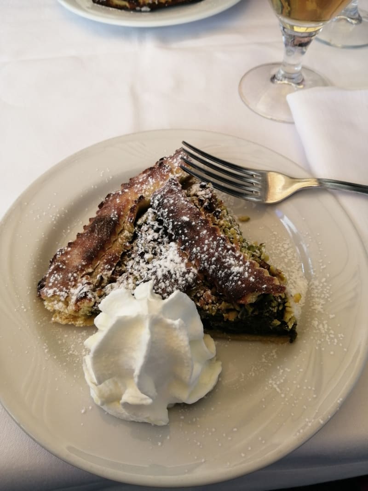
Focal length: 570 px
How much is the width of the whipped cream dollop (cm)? around 6.6cm
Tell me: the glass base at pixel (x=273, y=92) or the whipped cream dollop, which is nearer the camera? the whipped cream dollop
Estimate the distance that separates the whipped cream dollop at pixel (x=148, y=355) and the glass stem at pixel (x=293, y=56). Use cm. around 24.8cm
